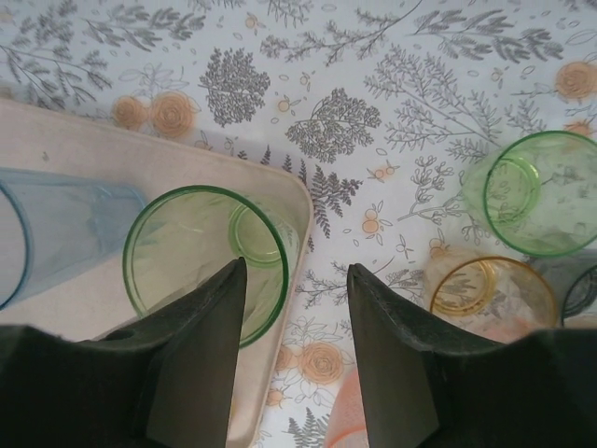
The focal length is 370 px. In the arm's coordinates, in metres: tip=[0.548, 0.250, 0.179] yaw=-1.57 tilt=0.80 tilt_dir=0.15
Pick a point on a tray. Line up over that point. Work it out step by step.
Tray: at (42, 140)
Spot straight below the gripper: (327, 229)
Error right in the picture ≈ -0.259 m
Error up in the picture ≈ 0.076 m
Picture right, in the arm's axes = (cos(yaw), sin(yaw)) = (cos(-1.57), sin(-1.57)) = (0.001, -1.000)
Picture up, in the arm's axes = (-sin(yaw), cos(yaw)) = (1.000, 0.001)
Move = error right × picture right + error up × picture up = -0.259 × (0.001, -1.000) + 0.076 × (1.000, 0.001) = (0.076, 0.259) m
Target = tip + move = (0.548, 0.250) + (0.076, 0.259) = (0.624, 0.509) m
Length of the move = √(0.076² + 0.259²) = 0.270 m
Already lined up (within 0.02 m)? 0.270 ≥ 0.02, so no
